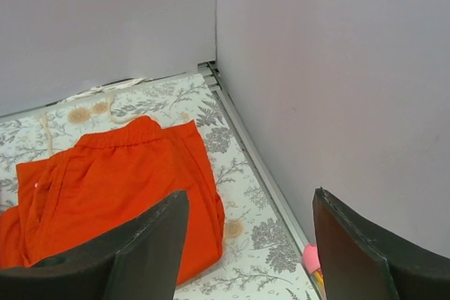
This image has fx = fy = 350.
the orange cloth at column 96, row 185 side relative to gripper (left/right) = left
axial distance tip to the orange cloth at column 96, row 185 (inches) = 8.4
